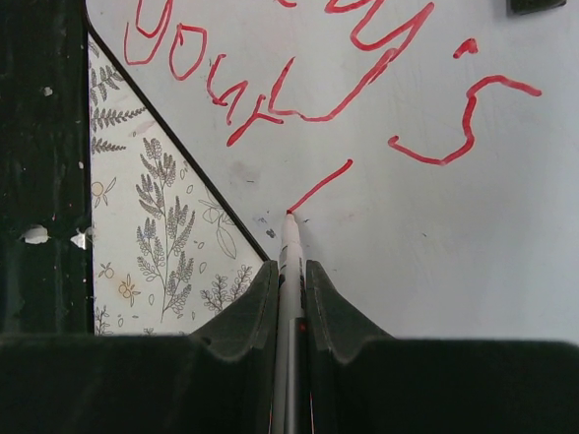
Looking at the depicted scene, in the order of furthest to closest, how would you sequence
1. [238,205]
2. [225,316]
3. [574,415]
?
[238,205] → [225,316] → [574,415]

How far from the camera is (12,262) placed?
243mm

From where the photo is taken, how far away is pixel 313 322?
0.087 m

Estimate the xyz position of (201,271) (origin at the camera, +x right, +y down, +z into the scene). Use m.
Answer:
(-0.053, 0.032, 0.232)

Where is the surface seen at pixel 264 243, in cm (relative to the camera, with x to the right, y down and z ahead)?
(-1.4, 1.5, 22.0)

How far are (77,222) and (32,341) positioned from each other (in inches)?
9.23

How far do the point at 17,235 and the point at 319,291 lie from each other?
8.86 inches

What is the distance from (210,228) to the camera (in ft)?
0.764

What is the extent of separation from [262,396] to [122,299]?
0.189 m

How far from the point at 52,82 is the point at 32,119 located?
27 millimetres

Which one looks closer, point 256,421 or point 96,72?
point 256,421

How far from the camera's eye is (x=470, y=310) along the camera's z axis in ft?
0.508

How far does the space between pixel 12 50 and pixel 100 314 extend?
177 mm

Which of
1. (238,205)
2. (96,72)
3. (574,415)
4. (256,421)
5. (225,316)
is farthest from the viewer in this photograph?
(96,72)

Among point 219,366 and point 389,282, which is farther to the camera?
point 389,282

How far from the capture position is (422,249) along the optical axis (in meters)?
0.156

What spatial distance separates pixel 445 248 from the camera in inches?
5.89

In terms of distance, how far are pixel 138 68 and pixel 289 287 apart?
169mm

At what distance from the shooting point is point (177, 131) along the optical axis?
22.4cm

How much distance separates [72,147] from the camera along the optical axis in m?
0.244

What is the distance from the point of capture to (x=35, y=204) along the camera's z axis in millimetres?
244

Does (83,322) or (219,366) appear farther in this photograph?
(83,322)

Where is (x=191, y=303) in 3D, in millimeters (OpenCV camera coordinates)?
(-59, 52, 232)
